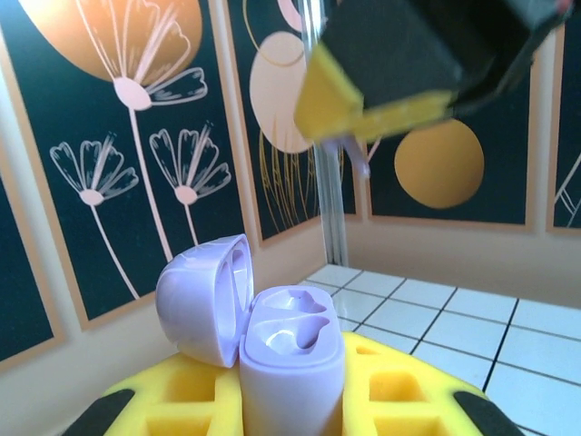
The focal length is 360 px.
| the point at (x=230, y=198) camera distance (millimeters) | 670 |
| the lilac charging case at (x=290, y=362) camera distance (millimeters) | 62 |
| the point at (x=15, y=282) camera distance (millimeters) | 426 |
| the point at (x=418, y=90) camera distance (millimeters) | 126 |
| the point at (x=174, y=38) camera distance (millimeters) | 561 |
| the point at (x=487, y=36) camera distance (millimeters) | 121 |
